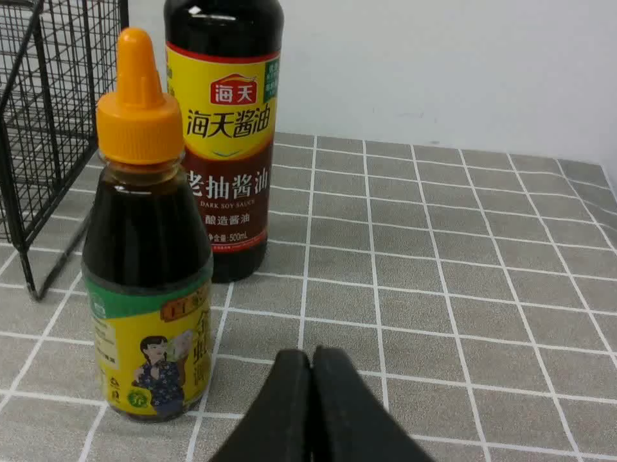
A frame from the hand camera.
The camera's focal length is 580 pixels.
What's the distance to the orange-nozzle bottle at (146, 256) from the camera position? Reply in plain English. -> 232 mm.
How far apart, point to point, are the brown-capped bottle at (225, 140) and the orange-nozzle bottle at (146, 256)? Reply in plain English. -> Looks like 111 mm.
How far off is the brown-capped bottle at (225, 140) from whoever took this picture? Reply in plain English. -> Maybe 323 mm.
By how much does the camera's distance to the spot at pixel (547, 131) exceed its distance to the spot at pixel (114, 233)? Reply in plain English. -> 359 mm.
How far does the spot at pixel (114, 233) sit from the spot at pixel (547, 131)? Reply in plain English. -> Around 486 mm.
In this picture, how far from the camera is the spot at pixel (511, 119)? Reply in plain English. -> It's about 580 mm away.
What is the distance between the spot at pixel (504, 30) and the spot at pixel (353, 234), measured point to point? Reply in plain English. -> Around 243 mm, point to point.
I'm trying to figure out if the spot at pixel (2, 300) or the spot at pixel (504, 30) is closer to the camera. Which? Reply in plain English. -> Pretty sure it's the spot at pixel (2, 300).
